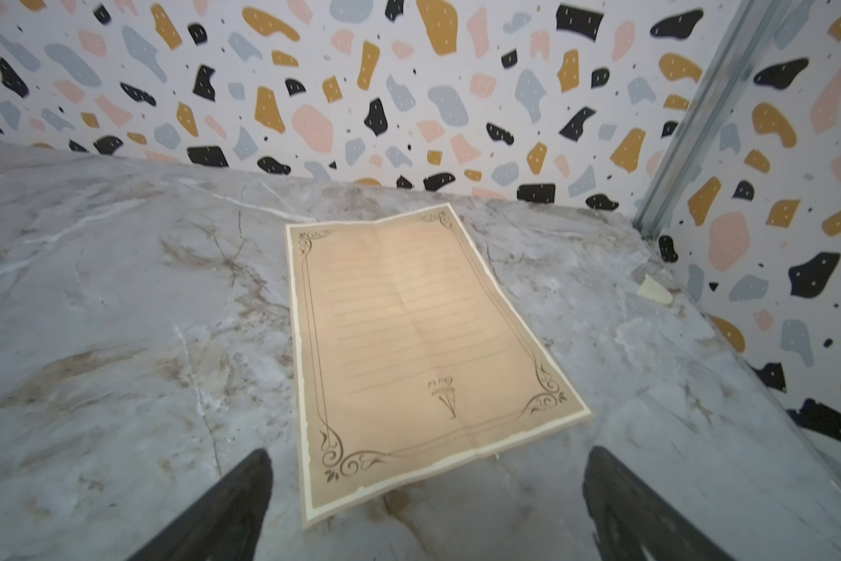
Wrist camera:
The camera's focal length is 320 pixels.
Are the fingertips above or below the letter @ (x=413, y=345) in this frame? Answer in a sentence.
In the frame, the fingertips are below the letter @ (x=413, y=345).
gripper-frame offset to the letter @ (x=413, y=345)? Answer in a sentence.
Move 1.0 centimeters to the left, 6.8 centimeters down and 14.3 centimeters forward.
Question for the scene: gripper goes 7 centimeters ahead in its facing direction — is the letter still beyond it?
Yes
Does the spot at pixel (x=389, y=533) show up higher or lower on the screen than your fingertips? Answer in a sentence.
The spot at pixel (x=389, y=533) is lower in the photo.
